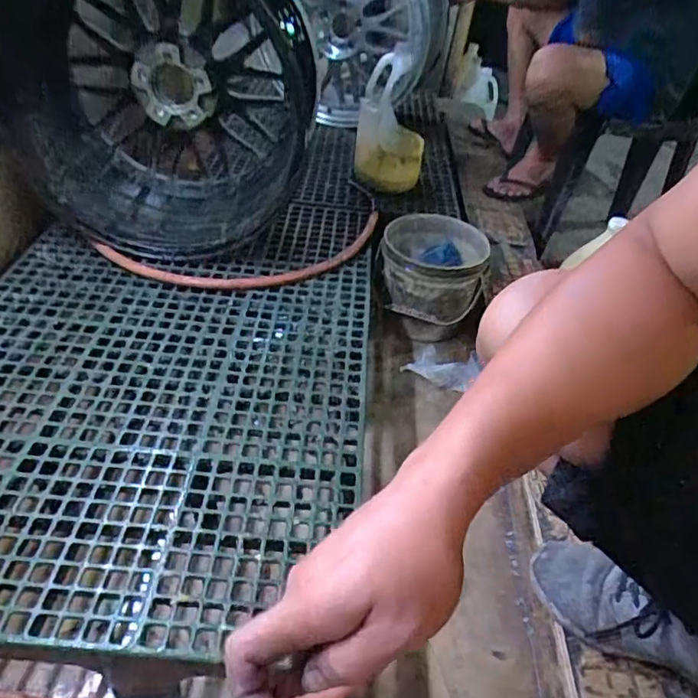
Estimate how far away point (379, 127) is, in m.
1.18
